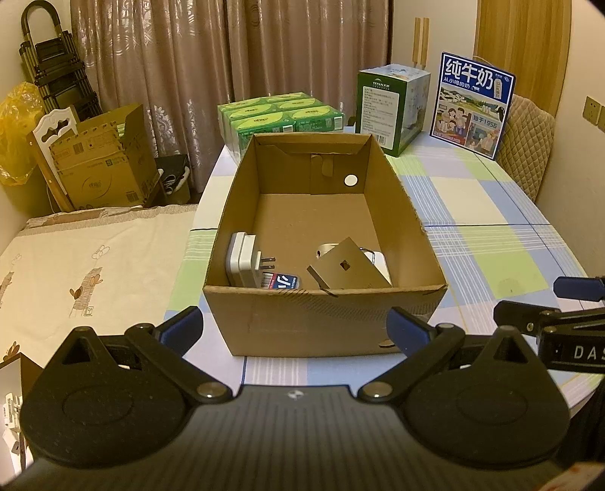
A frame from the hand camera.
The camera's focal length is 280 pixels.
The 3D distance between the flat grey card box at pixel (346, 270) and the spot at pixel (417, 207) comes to 11in.
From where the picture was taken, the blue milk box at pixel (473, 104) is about 25in away.
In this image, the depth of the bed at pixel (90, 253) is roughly 33in.
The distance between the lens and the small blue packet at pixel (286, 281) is 14in.
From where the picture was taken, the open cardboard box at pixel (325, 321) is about 10in away.
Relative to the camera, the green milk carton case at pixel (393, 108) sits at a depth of 23in.
